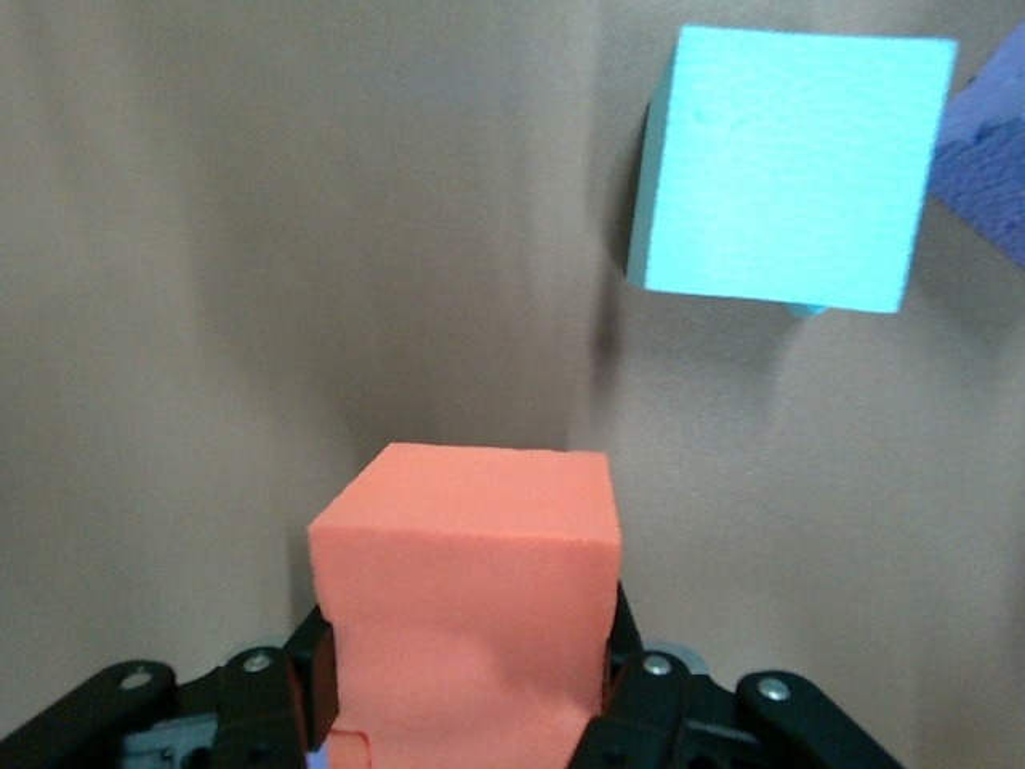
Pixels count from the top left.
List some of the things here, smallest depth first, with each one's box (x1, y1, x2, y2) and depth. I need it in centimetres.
light blue foam block: [628, 27, 956, 312], 14.0 cm
purple foam block: [929, 22, 1025, 268], 16.3 cm

